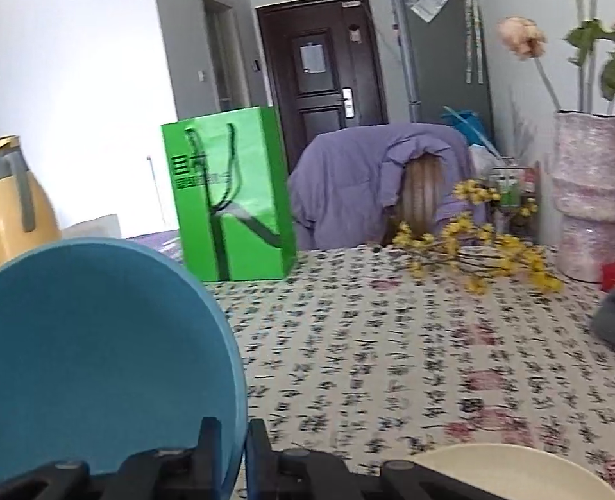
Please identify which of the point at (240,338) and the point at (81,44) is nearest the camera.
point at (240,338)
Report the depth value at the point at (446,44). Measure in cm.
280
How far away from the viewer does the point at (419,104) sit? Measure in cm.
298
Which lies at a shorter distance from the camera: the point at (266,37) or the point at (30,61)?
point at (30,61)
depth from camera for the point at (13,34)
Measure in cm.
275
